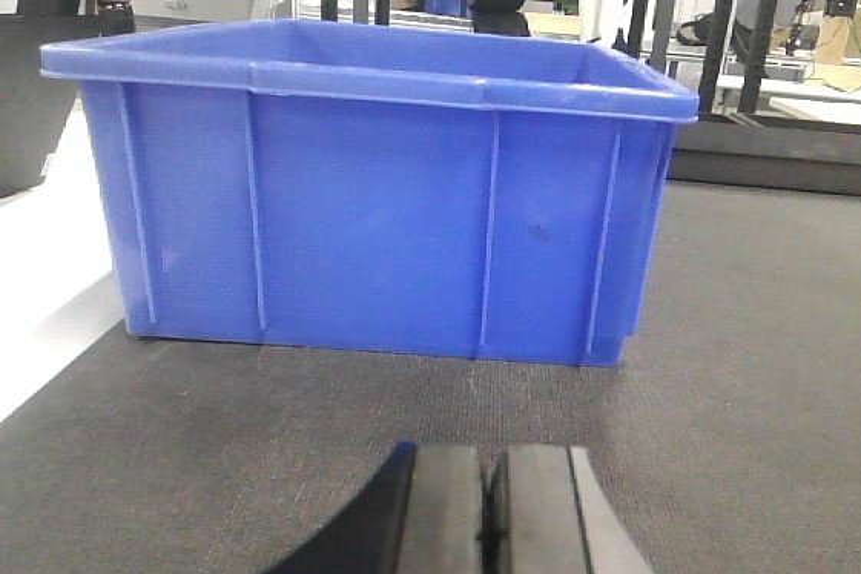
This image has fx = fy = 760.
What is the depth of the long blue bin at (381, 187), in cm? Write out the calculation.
True size: about 32.1 cm
Edge pixels: (98, 169), (659, 206)
Size in pixels = sqrt((659 - 98)^2 + (206 - 169)^2) = 562 px
Distance = focal length * true size / size in pixels = 760 * 32.1 / 562 = 43.4 cm
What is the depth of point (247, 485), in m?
0.349
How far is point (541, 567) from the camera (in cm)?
8.5
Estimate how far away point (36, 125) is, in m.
0.821
